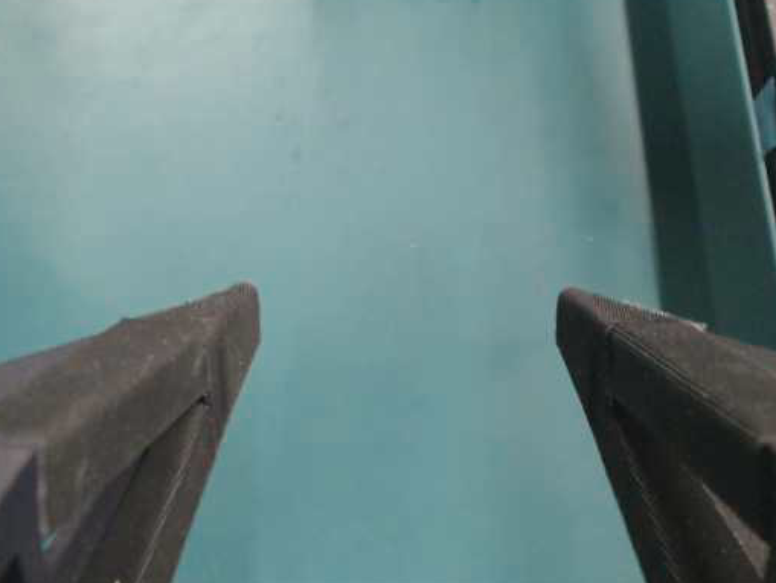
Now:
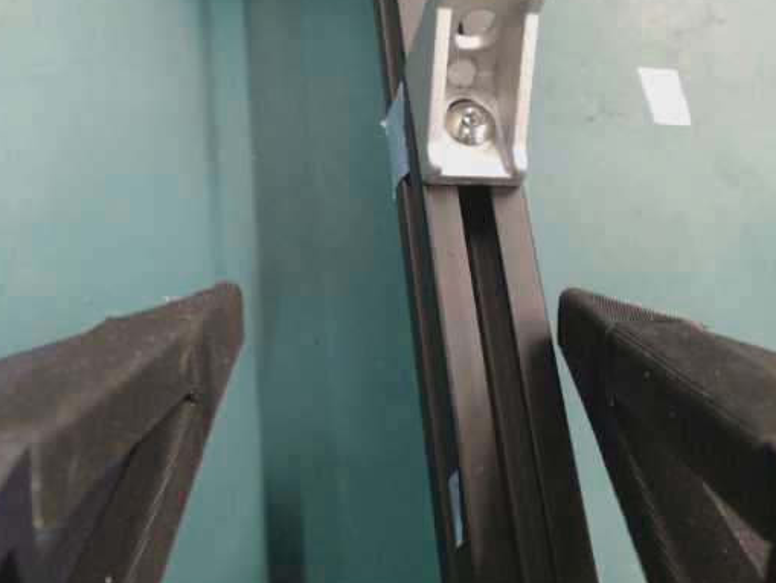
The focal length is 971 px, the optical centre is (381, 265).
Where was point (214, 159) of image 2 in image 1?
[612, 136]
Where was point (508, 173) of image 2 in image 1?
out of view
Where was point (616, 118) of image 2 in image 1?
out of view
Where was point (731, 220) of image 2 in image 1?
out of view
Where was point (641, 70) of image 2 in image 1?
out of view
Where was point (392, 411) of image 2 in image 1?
[761, 324]
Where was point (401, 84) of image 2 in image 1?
[772, 78]
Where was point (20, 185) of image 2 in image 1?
[477, 160]
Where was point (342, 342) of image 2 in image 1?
[719, 273]
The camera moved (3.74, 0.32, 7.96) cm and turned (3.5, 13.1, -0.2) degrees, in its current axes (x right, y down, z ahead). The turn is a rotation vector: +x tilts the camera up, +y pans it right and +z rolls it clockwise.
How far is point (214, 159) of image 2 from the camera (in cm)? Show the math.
In image 1: (612, 136)
Lens distortion: small
With the camera's turn undone = (612, 136) rotated by (-3.5, -13.1, 0.2) degrees = (385, 199)
Parallax in x = 385 - 214 = 171 px
Pixels from centre = 385 - 381 = 4 px
Depth = (focal length · move right - pixels from centre · move ahead) / parallax = (971 · 3.74 - 4 · 7.96) / 171 = (3631.54 - 31.84) / 171 = 3599.7 / 171 = 21.1 cm
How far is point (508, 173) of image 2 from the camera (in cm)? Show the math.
In image 1: out of view, so can't triangulate
Depth ≈ 17.5 cm
